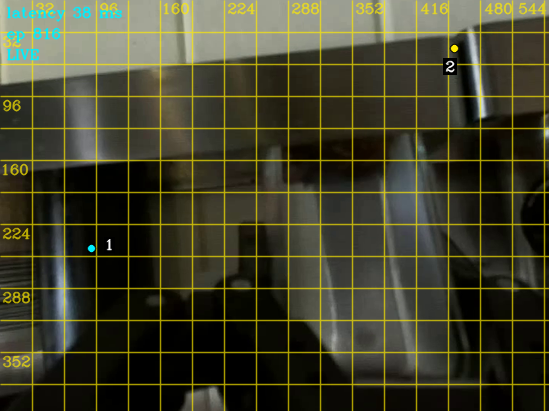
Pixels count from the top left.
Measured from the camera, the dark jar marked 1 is 0.176 m away.
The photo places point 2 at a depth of 0.153 m.
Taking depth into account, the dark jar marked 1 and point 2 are 0.122 m apart.
